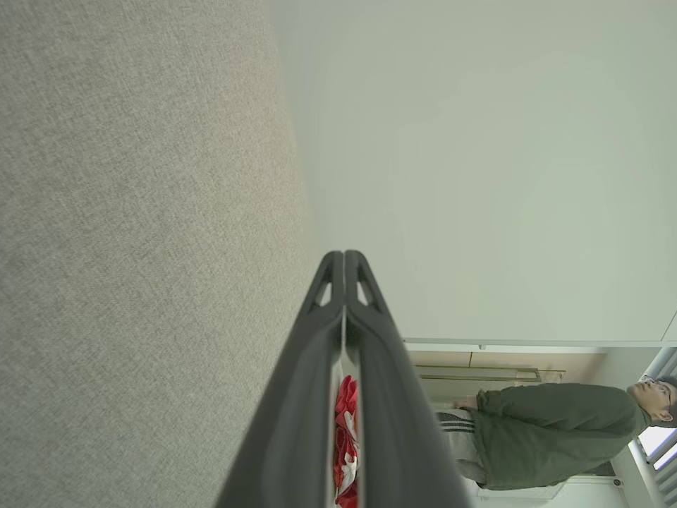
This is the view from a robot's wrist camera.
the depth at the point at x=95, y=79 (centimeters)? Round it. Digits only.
13
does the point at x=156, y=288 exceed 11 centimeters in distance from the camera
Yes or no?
yes
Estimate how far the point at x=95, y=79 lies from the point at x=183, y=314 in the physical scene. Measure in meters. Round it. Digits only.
0.12
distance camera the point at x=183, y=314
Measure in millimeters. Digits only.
184
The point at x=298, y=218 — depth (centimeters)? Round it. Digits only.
39
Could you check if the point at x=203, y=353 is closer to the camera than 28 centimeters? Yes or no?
yes
